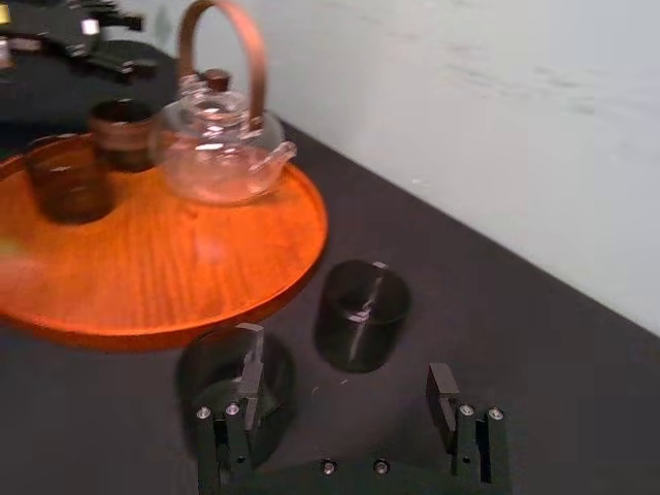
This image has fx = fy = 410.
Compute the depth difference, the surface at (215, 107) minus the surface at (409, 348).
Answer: The surface at (215, 107) sits 0.073 meters further back.
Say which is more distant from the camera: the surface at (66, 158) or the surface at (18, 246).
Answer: the surface at (66, 158)
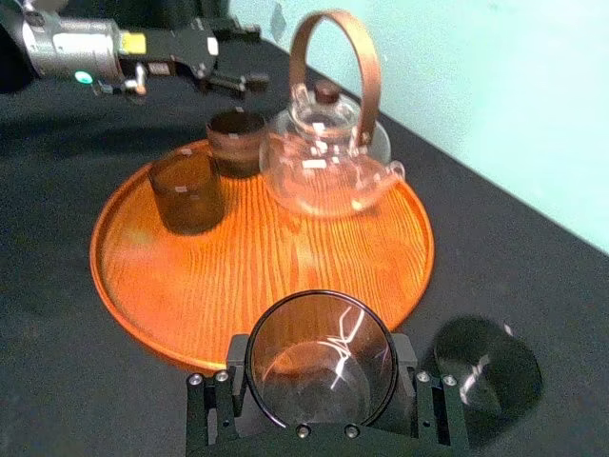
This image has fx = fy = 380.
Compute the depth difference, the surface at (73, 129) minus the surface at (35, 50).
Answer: The surface at (73, 129) sits 0.187 meters further back.
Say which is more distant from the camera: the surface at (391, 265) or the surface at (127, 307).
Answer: the surface at (391, 265)
